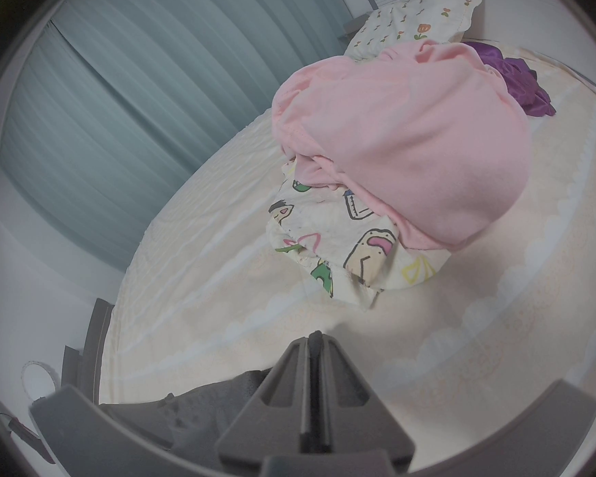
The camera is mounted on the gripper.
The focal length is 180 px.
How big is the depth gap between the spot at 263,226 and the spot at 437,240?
0.122 metres
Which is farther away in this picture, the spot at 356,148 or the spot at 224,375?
The spot at 224,375
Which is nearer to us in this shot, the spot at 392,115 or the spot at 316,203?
The spot at 392,115
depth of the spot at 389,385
0.068 metres
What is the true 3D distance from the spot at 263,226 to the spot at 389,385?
0.184 metres
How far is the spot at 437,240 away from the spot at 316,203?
0.083 metres
